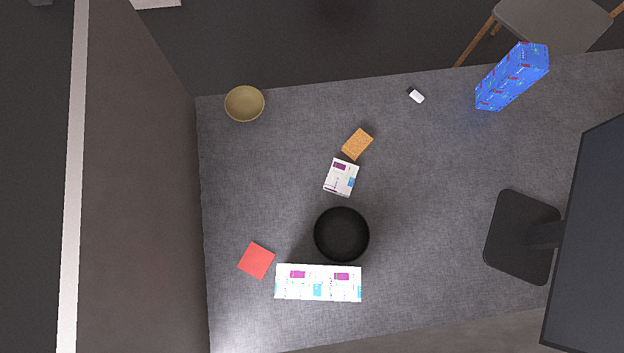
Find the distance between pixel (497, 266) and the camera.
84.0 cm
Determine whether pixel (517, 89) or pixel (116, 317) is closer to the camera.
pixel (116, 317)
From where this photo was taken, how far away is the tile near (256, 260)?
82.6 cm
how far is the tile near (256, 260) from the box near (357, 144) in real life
40.1 cm
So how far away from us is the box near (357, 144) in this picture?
88.9 cm
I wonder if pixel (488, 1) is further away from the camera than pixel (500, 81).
yes
